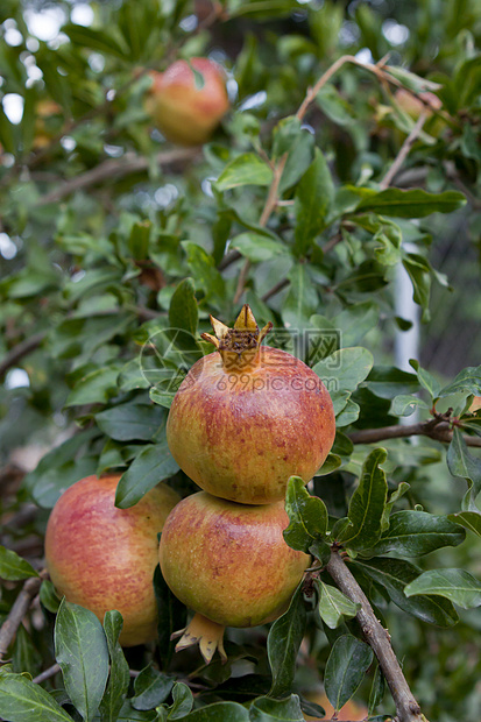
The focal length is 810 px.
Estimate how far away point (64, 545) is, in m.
0.46
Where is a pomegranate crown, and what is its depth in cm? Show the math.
Pixel: (238, 333)
Endpoints: (205, 340), (271, 326)
Size in pixels = √((271 − 205)² + (340 − 326)²) = 67 px
Actual size ≈ 3.3 cm
Depth = focal length × actual size ÷ size in pixels = 810 × 3.3 ÷ 67 = 39.9 cm
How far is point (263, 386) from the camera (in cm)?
38.2
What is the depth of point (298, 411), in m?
0.38
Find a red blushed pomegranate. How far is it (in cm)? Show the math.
Pixel: (248, 417)
Endpoints: (243, 308), (260, 503)
Size in pixels = √((260 − 243)² + (503 − 308)²) = 196 px
Actual size ≈ 9.3 cm
Depth = focal length × actual size ÷ size in pixels = 810 × 9.3 ÷ 196 = 38.4 cm
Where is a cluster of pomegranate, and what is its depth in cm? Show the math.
Pixel: (240, 480)
Endpoints: (209, 658), (247, 305)
Size in pixels = √((247 − 209)² + (658 − 305)²) = 355 px
Actual size ≈ 17.1 cm
Depth = focal length × actual size ÷ size in pixels = 810 × 17.1 ÷ 355 = 39.0 cm
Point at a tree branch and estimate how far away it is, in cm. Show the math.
Pixel: (377, 642)
Endpoints: (332, 551), (416, 721)
Size in pixels = √((416 − 332)² + (721 − 551)²) = 190 px
Actual size ≈ 9.0 cm
Depth = focal length × actual size ÷ size in pixels = 810 × 9.0 ÷ 190 = 38.4 cm
